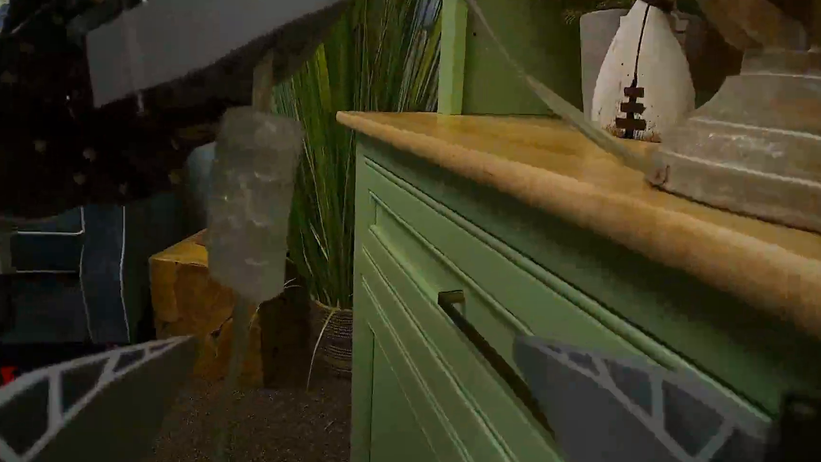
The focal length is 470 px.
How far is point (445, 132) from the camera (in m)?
0.391
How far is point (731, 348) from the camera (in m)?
0.140
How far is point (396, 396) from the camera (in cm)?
55.1
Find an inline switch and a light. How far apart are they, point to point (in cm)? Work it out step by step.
Inline switch: at (250, 204), depth ≈ 14.3 cm
Light: at (813, 118), depth ≈ 12.6 cm
Offset in the image plane ≈ 18.5 cm
Depth offset = 14.3 - 12.6 = 1.7 cm
Straight-line distance = √(offset in the image plane² + depth offset²) = √(18.5² + 1.7²) = 18.6 cm
